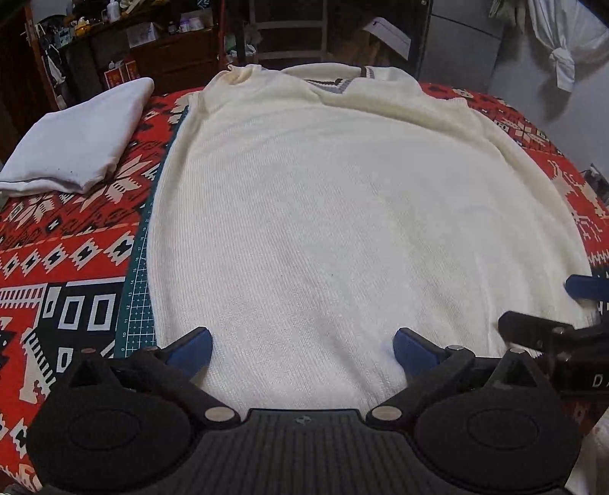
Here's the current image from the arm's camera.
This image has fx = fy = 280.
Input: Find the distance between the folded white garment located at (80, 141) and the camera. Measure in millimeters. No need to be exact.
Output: 248 millimeters
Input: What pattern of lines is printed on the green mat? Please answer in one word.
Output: Grid
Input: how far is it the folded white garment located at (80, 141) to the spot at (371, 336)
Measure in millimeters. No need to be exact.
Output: 387 millimeters
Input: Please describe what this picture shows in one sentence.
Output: A black gripper with blue-padded fingers is positioned in front of a cream garment laid out on a table with a red patterned covering, with a folded white cloth to the left.
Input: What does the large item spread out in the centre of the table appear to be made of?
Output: Cream knitted fabric
